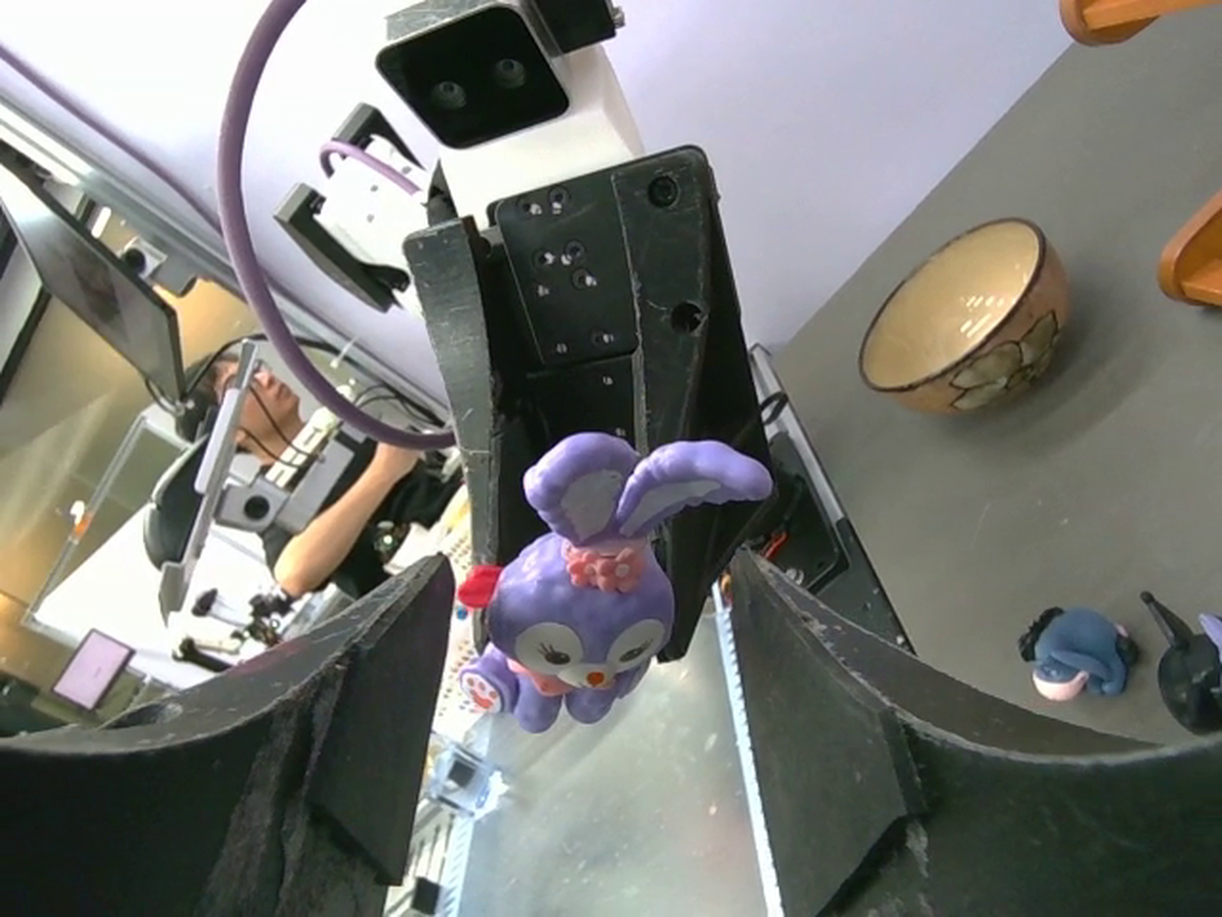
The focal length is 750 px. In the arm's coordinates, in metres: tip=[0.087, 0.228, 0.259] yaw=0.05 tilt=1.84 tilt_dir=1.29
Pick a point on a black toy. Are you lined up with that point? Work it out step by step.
Black toy: at (1184, 677)
Where the gripper would land, going straight down: below the picture
Error right in the picture ≈ 0.058 m
Error up in the picture ≈ 0.063 m
Picture right, in the arm's axes = (cos(yaw), sin(yaw)) = (cos(0.05), sin(0.05)) = (0.999, 0.050)
Picture up, in the arm's axes = (-sin(yaw), cos(yaw)) = (-0.050, 0.999)
Move = error right · picture right + error up · picture up = 0.058 · (0.999, 0.050) + 0.063 · (-0.050, 0.999) = (0.055, 0.066) m
New position = tip + move = (0.087, 0.228) + (0.055, 0.066) = (0.142, 0.294) m
Length of the move = √(0.055² + 0.066²) = 0.086 m
Lined up (within 0.02 m)? 0.086 ≥ 0.02, so no
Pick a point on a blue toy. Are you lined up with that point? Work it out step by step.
Blue toy: at (1070, 648)
Where the gripper would land, going straight down: below the picture
Error right in the picture ≈ 0.035 m
Error up in the picture ≈ 0.113 m
Picture right, in the arm's axes = (cos(yaw), sin(yaw)) = (cos(0.05), sin(0.05)) = (0.999, 0.050)
Picture up, in the arm's axes = (-sin(yaw), cos(yaw)) = (-0.050, 0.999)
Move = error right · picture right + error up · picture up = 0.035 · (0.999, 0.050) + 0.113 · (-0.050, 0.999) = (0.029, 0.115) m
New position = tip + move = (0.087, 0.228) + (0.029, 0.115) = (0.116, 0.343) m
Length of the move = √(0.029² + 0.115²) = 0.119 m
Lined up (within 0.02 m)? 0.119 ≥ 0.02, so no
